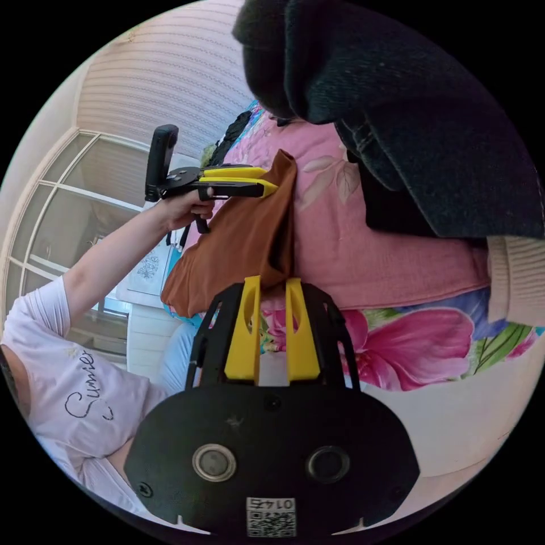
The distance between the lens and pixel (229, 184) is 18.2 centimetres.
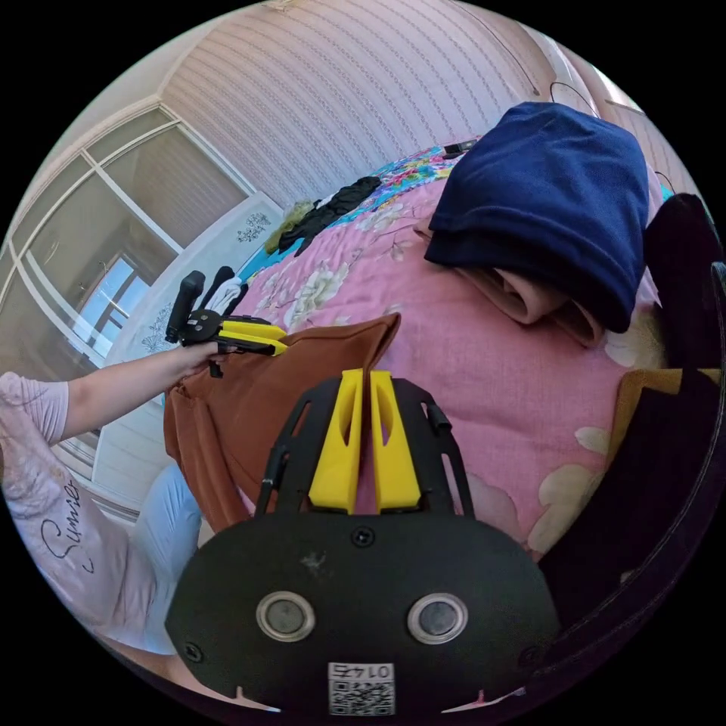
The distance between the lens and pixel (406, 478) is 6.4 centimetres.
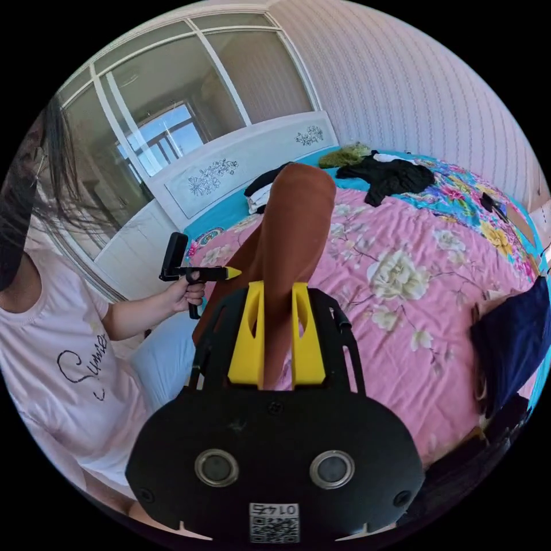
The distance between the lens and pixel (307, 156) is 122.3 centimetres.
